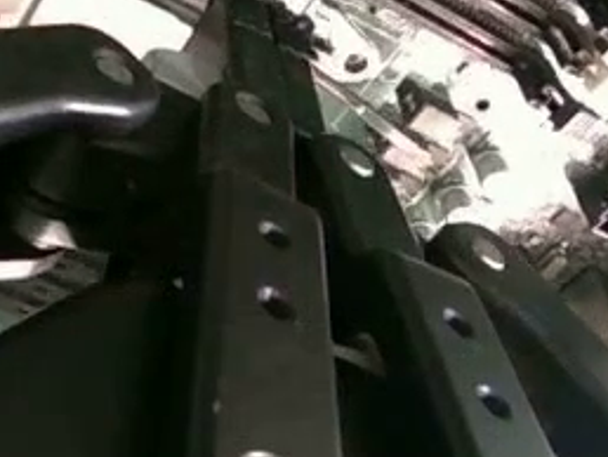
[INFO] the spot at (573, 3)/the spot at (64, 114) farther from lens: The spot at (573, 3)
[INFO] the spot at (227, 305) z-depth: 8.0 cm
[INFO] camera proximity the spot at (566, 182) vs the spot at (196, 286): The spot at (196, 286)
[INFO] closer: the spot at (481, 102) or the spot at (206, 175): The spot at (206, 175)
[INFO] line length the spot at (481, 102) to the spot at (573, 3): 3.1 cm
[INFO] the spot at (227, 305)–the spot at (196, 286) distance: 0.5 cm
